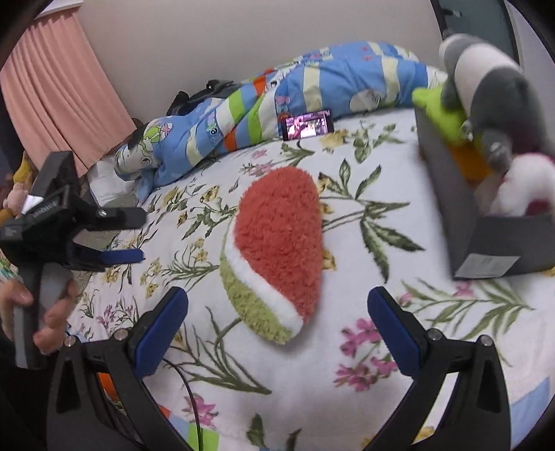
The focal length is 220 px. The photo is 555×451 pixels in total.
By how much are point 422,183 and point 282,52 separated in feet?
3.591

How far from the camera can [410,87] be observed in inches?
16.42

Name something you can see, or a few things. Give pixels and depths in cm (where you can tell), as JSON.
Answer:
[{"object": "watermelon plush", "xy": [278, 251], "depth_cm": 20.3}, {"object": "pink curtain", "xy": [65, 86]}, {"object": "phone", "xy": [307, 125], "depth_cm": 57.8}, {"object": "floral blanket", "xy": [348, 331], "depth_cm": 20.5}, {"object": "dark box", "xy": [459, 216], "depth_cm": 16.6}, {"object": "striped plush", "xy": [487, 79]}]

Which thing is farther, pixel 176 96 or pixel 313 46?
pixel 176 96

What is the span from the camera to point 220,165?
2.305 ft

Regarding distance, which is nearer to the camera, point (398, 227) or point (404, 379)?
point (404, 379)

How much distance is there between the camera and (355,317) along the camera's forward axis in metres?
0.212

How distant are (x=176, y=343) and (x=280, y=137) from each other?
2.033ft

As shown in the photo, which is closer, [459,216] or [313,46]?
[459,216]

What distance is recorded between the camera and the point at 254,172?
54.3 centimetres

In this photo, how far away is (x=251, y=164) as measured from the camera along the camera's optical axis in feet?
1.942

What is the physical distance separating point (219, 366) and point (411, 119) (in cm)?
67.6

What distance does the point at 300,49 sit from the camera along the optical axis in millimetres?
876

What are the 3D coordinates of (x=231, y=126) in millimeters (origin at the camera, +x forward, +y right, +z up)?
(663, -156, 338)

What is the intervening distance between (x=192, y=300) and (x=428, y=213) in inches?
15.64

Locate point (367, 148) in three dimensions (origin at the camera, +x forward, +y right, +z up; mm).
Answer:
(421, 198, 169)

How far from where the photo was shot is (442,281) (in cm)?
18.9

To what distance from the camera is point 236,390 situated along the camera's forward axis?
0.645ft
